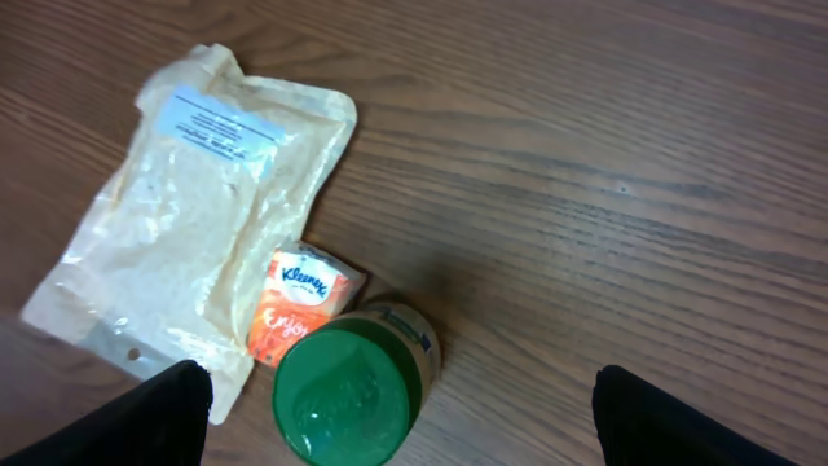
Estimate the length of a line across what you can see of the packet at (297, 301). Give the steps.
Real size ~ 7.8 cm
Endpoints: (262, 361), (326, 254)
Apparent size = sqrt((326 - 262)**2 + (361 - 254)**2) = 125 px
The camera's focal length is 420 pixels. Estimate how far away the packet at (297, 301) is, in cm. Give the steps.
Distance = focal length * real size / apparent size = 420 * 7.8 / 125 = 26.2 cm
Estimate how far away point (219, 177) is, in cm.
25.5
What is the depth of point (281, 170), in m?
0.257
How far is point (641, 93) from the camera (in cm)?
23.2
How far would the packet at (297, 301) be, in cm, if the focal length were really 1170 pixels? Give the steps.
Distance = focal length * real size / apparent size = 1170 * 7.8 / 125 = 73.0 cm
